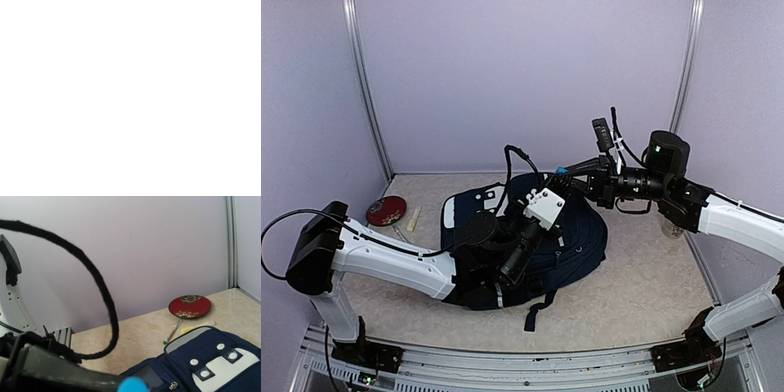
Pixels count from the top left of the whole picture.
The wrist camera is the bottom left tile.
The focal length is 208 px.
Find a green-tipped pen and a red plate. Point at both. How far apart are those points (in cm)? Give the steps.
Green-tipped pen: pixel (171, 332), depth ≈ 66.5 cm
Red plate: pixel (190, 306), depth ≈ 76.9 cm
Difference in the image plane ≈ 12.2 cm
Depth difference = 76.9 - 66.5 = 10.4 cm
Distance = sqrt(difference in the image plane^2 + depth difference^2) = sqrt(12.2^2 + 10.4^2) = 16.0 cm
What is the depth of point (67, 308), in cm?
79.6
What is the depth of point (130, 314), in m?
0.857
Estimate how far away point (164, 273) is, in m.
0.807
